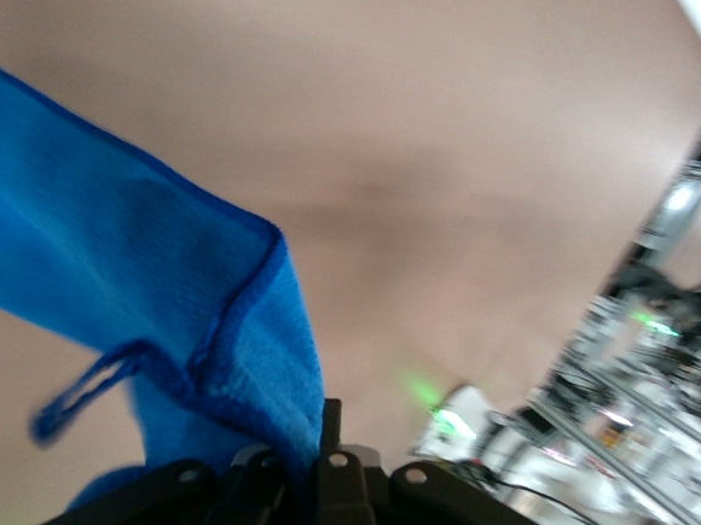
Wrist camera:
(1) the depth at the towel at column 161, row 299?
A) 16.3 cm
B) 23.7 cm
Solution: A
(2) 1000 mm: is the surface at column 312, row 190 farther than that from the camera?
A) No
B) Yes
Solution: A
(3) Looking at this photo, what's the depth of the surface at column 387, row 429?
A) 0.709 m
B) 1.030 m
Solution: B
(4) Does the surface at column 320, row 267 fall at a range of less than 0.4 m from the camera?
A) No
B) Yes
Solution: A
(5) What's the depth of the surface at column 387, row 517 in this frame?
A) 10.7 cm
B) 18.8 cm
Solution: A
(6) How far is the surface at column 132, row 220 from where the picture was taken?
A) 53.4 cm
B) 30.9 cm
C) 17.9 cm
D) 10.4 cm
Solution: C
